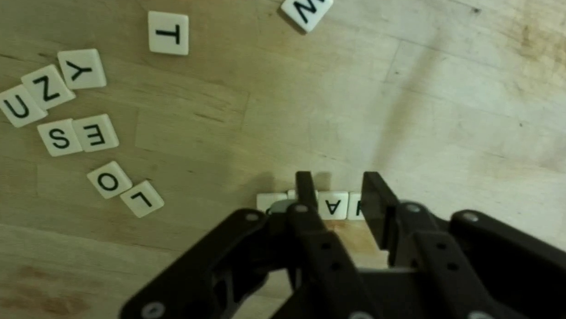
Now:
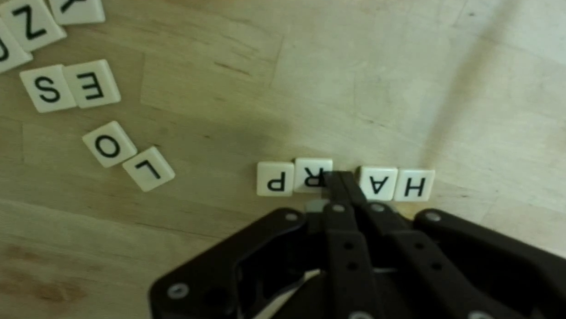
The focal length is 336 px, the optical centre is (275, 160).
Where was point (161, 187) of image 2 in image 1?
[152, 214]
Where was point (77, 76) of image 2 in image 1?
[83, 127]
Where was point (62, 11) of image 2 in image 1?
[73, 79]
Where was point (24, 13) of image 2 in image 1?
[42, 82]
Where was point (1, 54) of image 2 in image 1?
[22, 112]
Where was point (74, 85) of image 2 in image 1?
[81, 134]
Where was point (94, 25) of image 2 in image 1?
[98, 88]
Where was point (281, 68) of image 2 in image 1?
[248, 116]
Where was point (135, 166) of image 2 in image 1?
[131, 197]
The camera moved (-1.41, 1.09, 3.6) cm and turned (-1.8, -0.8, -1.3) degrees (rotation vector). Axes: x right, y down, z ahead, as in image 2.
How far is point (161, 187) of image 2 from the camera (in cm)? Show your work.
Same point in image 1: (152, 214)
Lens distortion: small
Without the rotation = (152, 214) rotated by (1.8, 0.8, 1.3) degrees = (157, 200)
Parallax in y = 200 - 187 = 13 px
Pixels from centre = 200 - 160 = 40 px
Depth = (focal length × move down - pixels from centre × move ahead) / parallax = (336 × 1.09 - 40 × 3.6) / 13 = (366.24 - 144) / 13 = 222.24 / 13 = 17.1 cm
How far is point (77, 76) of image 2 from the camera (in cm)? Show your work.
Same point in image 1: (83, 127)
Lens distortion: small
Without the rotation = (83, 127) rotated by (1.8, 0.8, 1.3) degrees = (89, 112)
Parallax in y = 112 - 76 = 36 px
Pixels from centre = 112 - 160 = -48 px
Depth = (focal length × move down - pixels from centre × move ahead) / parallax = (336 × 1.09 - (-48) × 3.6) / 36 = (366.24 - (-172.8)) / 36 = 539.04 / 36 = 15.0 cm
